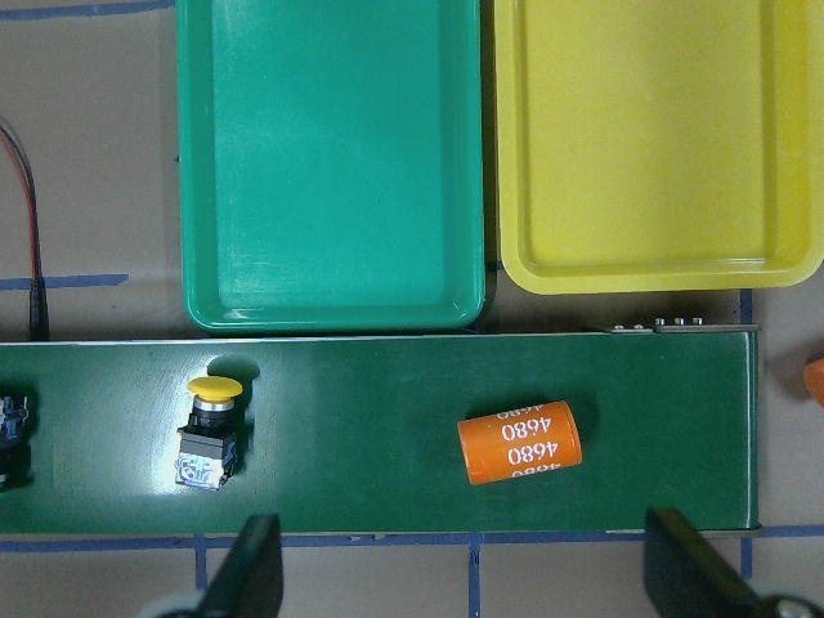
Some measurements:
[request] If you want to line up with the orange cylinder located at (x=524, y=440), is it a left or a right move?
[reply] right
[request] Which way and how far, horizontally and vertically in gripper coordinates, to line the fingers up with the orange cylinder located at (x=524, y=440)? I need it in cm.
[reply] right 6.6 / down 6.7
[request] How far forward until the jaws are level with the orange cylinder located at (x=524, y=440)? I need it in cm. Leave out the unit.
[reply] 26.5
